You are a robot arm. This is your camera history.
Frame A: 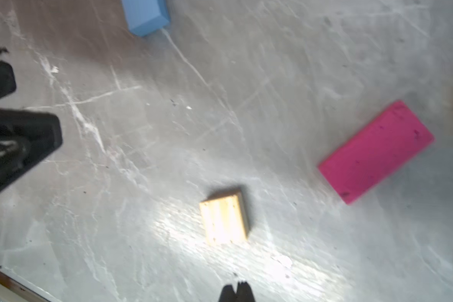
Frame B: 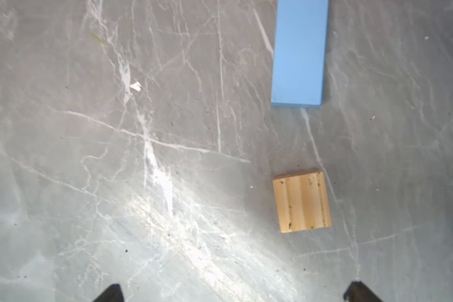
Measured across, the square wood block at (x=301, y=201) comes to 29 millimetres.
